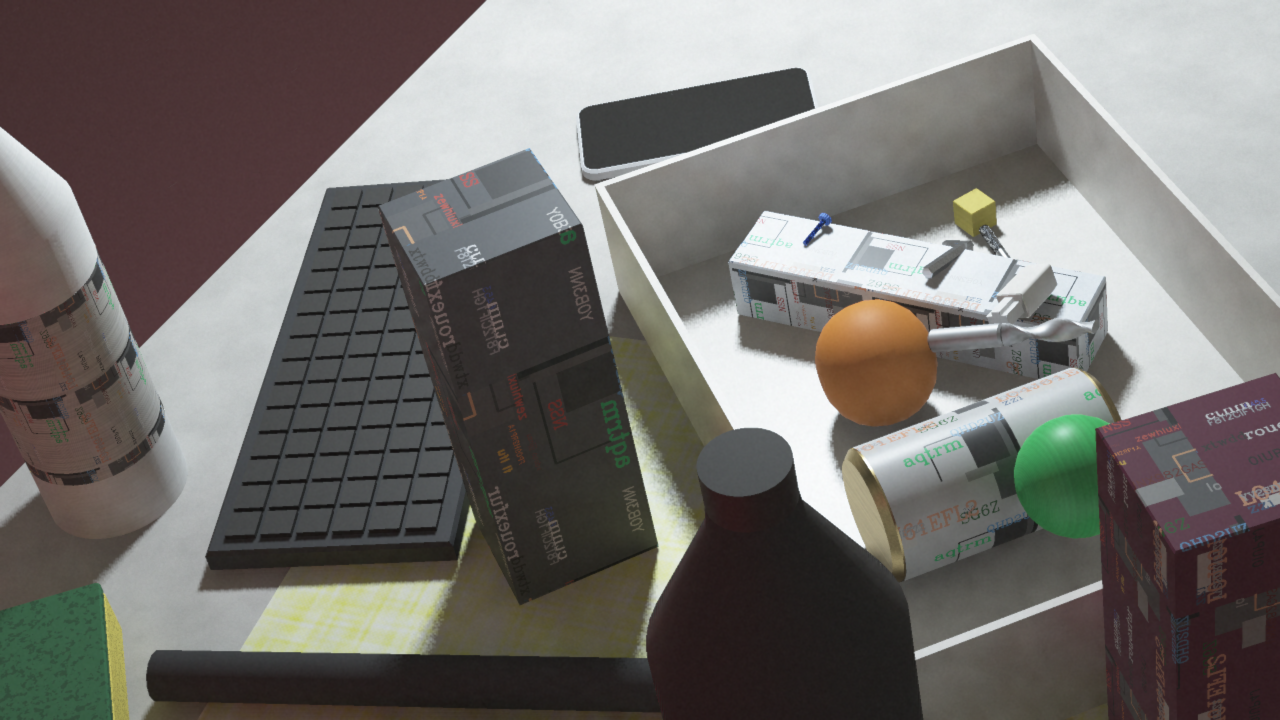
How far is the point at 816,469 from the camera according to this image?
1.115m

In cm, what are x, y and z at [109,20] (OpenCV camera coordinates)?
(-70.8, -45.3, 297.9)

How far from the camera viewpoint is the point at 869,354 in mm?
1088

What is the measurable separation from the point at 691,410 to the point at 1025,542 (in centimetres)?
19.0

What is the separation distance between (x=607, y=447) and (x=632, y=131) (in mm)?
351

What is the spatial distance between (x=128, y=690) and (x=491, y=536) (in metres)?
0.192

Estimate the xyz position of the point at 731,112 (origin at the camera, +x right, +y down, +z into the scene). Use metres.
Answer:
(0.055, -0.149, 1.344)

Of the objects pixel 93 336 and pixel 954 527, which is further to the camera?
pixel 93 336

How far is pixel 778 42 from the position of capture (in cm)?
140.6

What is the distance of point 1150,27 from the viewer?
1.351m

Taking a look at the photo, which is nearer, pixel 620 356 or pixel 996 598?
pixel 996 598

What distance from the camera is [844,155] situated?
123.9 centimetres

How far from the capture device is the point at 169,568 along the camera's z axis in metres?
1.145

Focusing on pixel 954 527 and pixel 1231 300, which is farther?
pixel 1231 300

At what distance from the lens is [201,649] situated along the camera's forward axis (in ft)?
3.604

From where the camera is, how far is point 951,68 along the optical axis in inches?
48.30

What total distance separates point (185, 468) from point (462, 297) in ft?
0.981

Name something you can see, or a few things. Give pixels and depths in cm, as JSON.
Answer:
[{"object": "ball", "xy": [1061, 476], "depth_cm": 96.6}, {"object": "keyboard", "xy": [344, 417], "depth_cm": 118.3}]
